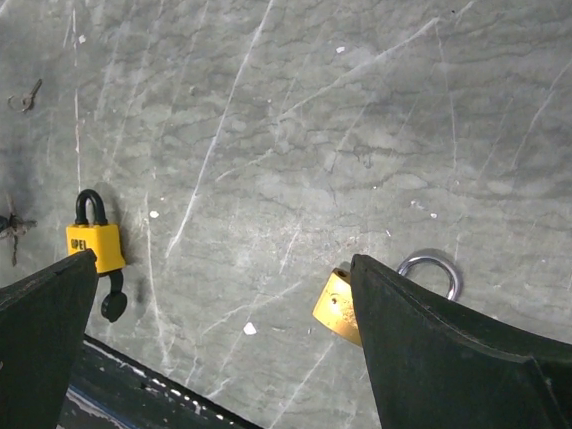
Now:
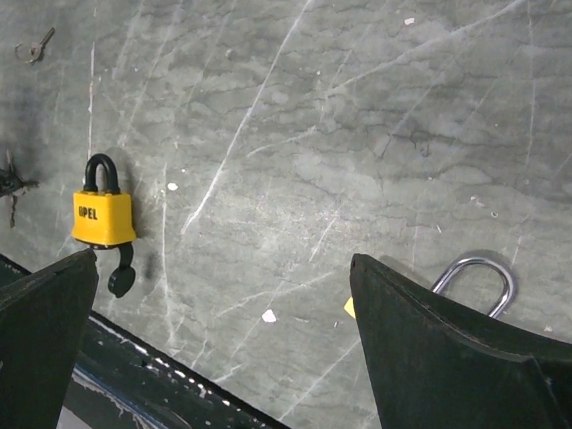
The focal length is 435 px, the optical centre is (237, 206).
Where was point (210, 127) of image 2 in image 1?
[182, 157]
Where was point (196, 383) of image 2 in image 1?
[191, 400]
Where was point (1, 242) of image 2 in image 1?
[6, 279]
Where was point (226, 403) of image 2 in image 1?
[220, 417]
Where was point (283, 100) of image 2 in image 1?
[242, 127]
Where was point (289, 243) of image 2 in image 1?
[260, 258]
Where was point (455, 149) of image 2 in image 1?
[393, 159]
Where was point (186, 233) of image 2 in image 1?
[169, 256]
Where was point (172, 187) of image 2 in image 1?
[154, 215]
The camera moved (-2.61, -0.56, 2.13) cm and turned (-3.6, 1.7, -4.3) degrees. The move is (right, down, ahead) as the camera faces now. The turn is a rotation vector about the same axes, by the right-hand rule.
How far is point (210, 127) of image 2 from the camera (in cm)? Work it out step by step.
In image 1: (182, 157)
Lens distortion: small
Without the rotation = (182, 157) rotated by (3.6, -1.7, 4.3) degrees = (173, 124)
Shift in x = 173 - 210 = -37 px
Pixels from centre = 173 - 237 = -64 px
Depth = (focal length × move right - pixels from centre × move ahead) / shift = (435 × (-2.61) - (-64) × 2.13) / (-37) = (-1135.35 - (-136.32)) / (-37) = -999.03 / (-37) = 27.0 cm
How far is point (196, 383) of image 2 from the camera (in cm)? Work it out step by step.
In image 1: (191, 400)
Lens distortion: small
Without the rotation = (191, 400) rotated by (3.6, -1.7, 4.3) degrees = (166, 364)
Shift in x = 166 - 196 = -30 px
Pixels from centre = 166 - 237 = -71 px
Depth = (focal length × move right - pixels from centre × move ahead) / shift = (435 × (-2.61) - (-71) × 2.13) / (-30) = (-1135.35 - (-151.23)) / (-30) = -984.12 / (-30) = 32.8 cm
